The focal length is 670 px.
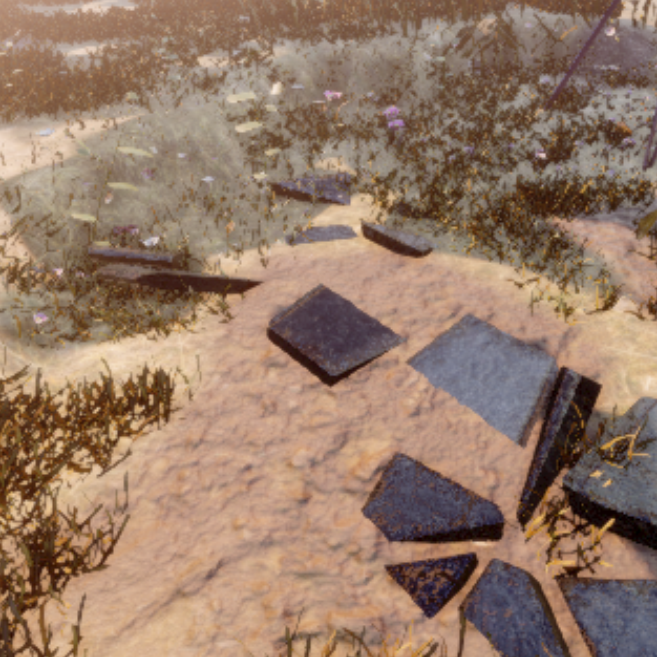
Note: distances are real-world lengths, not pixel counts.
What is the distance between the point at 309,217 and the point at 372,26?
28.0 feet

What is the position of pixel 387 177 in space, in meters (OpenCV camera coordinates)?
(1.03, -2.63, 11.31)

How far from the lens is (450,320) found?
8.06m

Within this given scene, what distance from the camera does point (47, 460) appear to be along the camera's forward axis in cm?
671

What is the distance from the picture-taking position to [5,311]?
28.2ft

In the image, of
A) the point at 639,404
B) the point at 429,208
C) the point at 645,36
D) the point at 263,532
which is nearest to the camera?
the point at 263,532

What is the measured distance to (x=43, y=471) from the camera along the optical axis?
275 inches

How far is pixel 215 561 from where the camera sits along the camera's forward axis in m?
5.75

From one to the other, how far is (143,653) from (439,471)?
2567 mm

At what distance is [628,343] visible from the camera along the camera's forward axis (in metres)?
7.25

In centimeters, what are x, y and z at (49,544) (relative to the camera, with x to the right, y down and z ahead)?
(-192, 147, 573)

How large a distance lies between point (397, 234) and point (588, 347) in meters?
3.44

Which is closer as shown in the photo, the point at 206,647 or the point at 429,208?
the point at 206,647

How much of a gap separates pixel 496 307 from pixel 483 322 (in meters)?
0.48

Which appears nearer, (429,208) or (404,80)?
(429,208)

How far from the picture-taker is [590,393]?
657 cm

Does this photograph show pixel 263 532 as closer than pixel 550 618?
No

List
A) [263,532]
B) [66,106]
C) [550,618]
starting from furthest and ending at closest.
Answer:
1. [66,106]
2. [263,532]
3. [550,618]

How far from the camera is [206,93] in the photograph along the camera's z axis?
43.3 feet

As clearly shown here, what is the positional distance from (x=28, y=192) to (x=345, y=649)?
786cm

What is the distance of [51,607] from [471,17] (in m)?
17.1

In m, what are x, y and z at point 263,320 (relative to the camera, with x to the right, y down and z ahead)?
(-0.72, -0.17, 8.58)

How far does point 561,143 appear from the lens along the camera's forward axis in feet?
37.9
